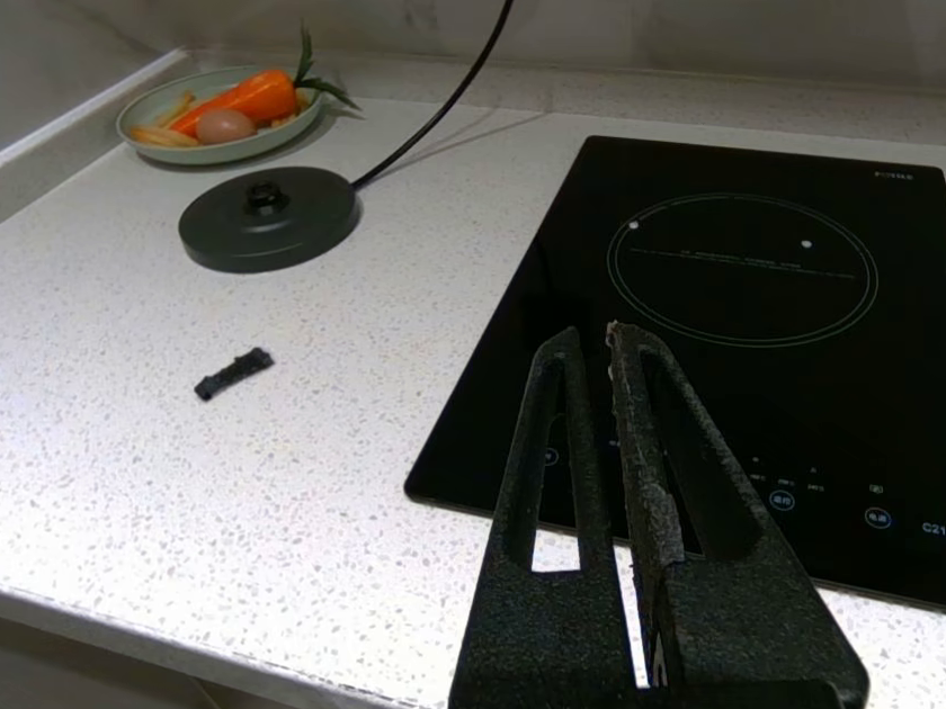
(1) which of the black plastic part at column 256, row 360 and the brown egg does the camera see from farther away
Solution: the brown egg
